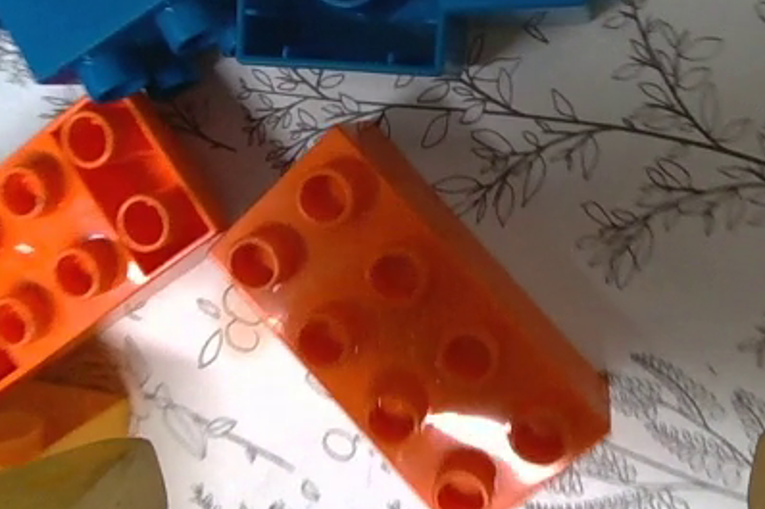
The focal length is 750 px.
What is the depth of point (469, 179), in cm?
13.1
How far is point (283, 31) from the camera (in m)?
0.12
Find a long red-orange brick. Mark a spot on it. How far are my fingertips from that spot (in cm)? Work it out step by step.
Where the fingertips would meet: pixel (457, 469), depth ~ 9.3 cm
Long red-orange brick: pixel (406, 329), depth ~ 11.5 cm
Ahead = object depth - fingertip depth = 11.5 - 9.3 = 2.2 cm
Right of the fingertips ~ -0.7 cm
Down from the fingertips ~ -1.3 cm
Total distance = sqrt(ahead**2 + right**2 + down**2) = sqrt(2.2**2 + (-0.7)**2 + (-1.3)**2) = 2.6 cm
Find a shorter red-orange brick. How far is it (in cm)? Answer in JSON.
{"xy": [29, 271], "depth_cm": 12.8}
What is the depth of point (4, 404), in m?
0.14
